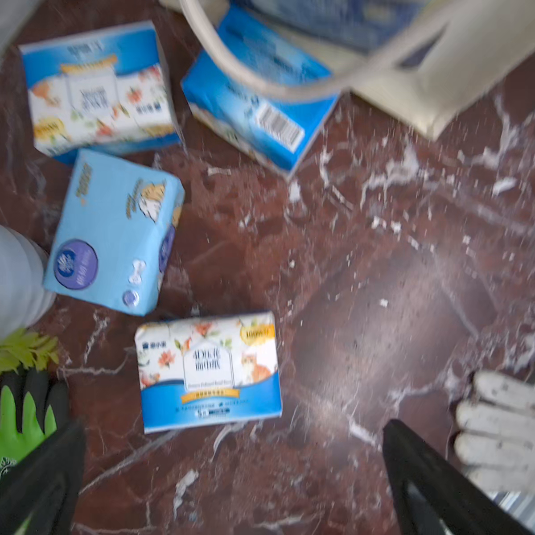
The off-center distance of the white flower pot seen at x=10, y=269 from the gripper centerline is 0.192 metres to the left.
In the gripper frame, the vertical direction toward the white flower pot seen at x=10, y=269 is down.
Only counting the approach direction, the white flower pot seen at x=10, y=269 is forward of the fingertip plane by 0.163 metres.
